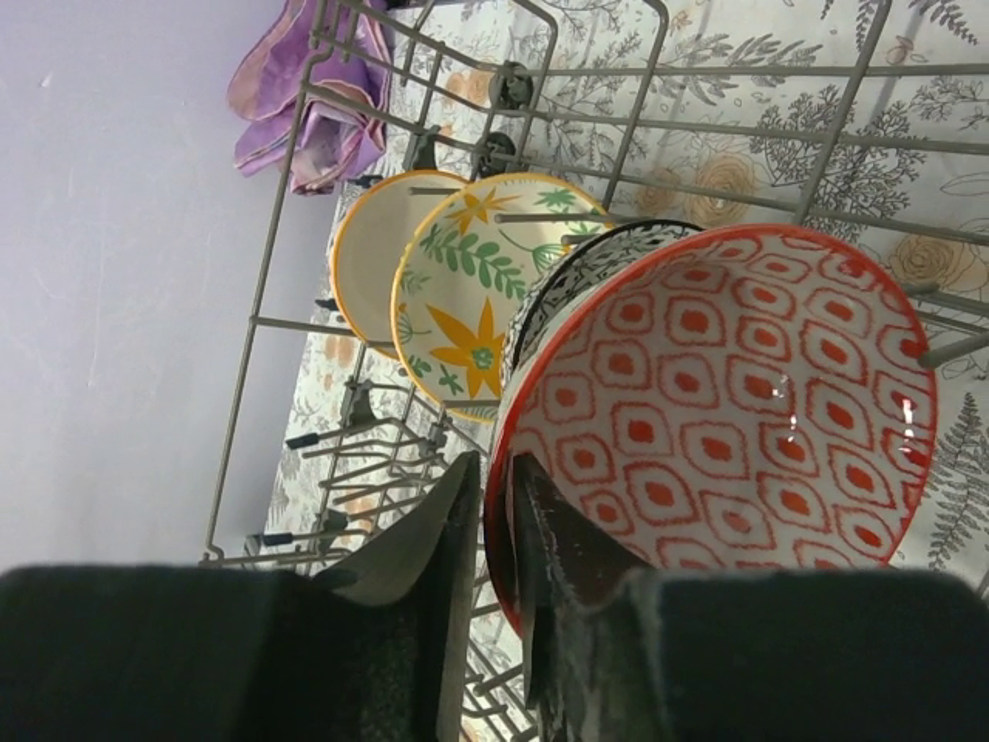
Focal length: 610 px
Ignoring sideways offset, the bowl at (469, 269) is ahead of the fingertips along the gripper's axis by 17.0 centimeters.
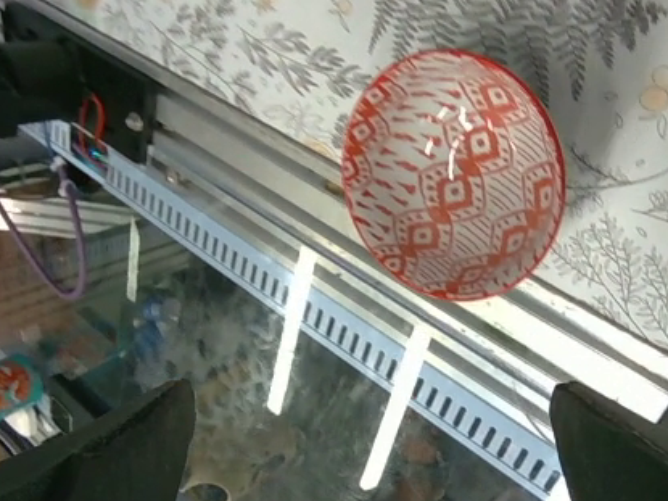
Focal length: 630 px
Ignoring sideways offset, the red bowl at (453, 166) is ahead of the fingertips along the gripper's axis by 15.2 centimeters.
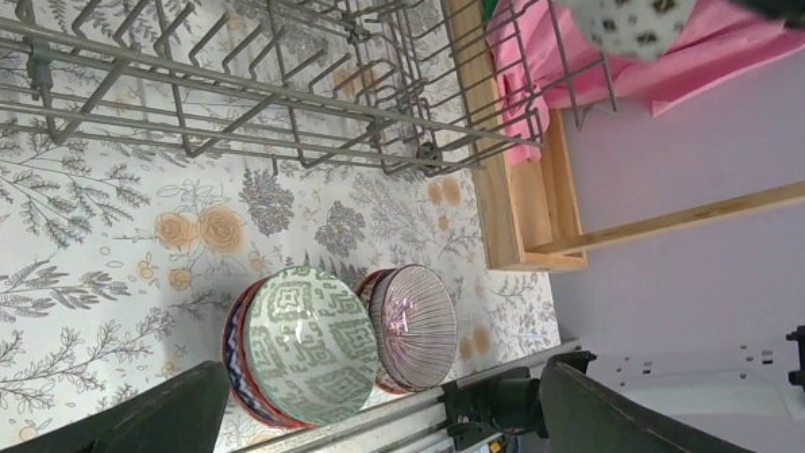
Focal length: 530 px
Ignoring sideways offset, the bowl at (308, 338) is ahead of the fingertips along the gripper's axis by 17.4 centimeters.
